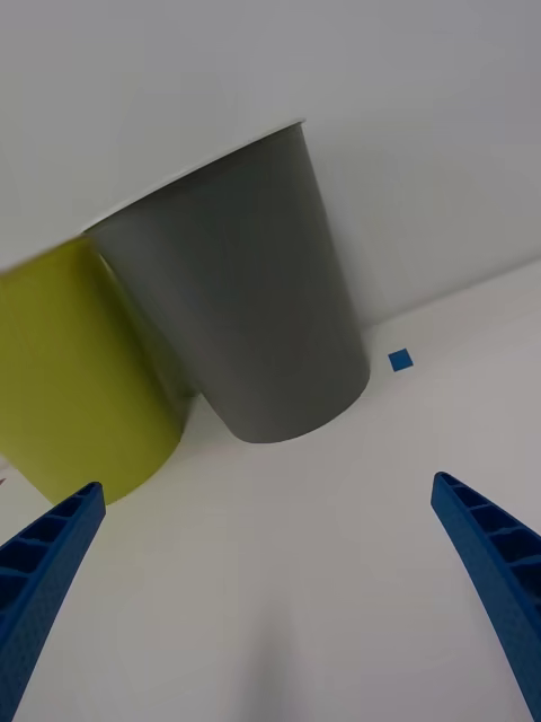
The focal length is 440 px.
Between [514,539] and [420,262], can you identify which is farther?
[420,262]

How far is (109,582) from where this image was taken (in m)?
0.327

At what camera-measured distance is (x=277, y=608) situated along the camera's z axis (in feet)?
0.817

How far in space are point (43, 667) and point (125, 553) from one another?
0.087 m

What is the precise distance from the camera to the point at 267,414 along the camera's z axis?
1.258 ft

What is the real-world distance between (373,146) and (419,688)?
43.7cm

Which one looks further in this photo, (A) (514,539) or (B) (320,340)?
(B) (320,340)

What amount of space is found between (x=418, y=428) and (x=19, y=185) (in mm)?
458

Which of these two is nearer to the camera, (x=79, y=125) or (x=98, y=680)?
(x=98, y=680)

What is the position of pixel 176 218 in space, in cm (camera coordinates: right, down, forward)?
(-6.3, -9.7, 29.9)

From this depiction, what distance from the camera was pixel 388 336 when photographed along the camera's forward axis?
48.7 cm

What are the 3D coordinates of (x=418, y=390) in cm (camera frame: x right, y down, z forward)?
(12.7, 2.4, 37.4)

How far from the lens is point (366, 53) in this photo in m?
0.400

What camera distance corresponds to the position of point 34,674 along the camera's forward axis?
28.2 cm

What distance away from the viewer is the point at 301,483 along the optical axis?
0.336 m

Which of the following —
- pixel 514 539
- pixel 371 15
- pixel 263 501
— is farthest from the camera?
pixel 371 15

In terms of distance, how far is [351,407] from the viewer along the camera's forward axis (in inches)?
15.57

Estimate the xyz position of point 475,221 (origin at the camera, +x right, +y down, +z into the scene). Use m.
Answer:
(0.222, -0.151, 0.473)

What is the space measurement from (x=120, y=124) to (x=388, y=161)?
0.882 feet

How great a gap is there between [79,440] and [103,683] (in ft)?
0.654

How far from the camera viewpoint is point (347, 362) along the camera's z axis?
39.2 cm

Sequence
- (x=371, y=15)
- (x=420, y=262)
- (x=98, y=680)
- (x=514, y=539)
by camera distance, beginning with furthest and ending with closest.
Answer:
(x=420, y=262)
(x=371, y=15)
(x=98, y=680)
(x=514, y=539)

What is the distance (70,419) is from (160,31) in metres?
0.356
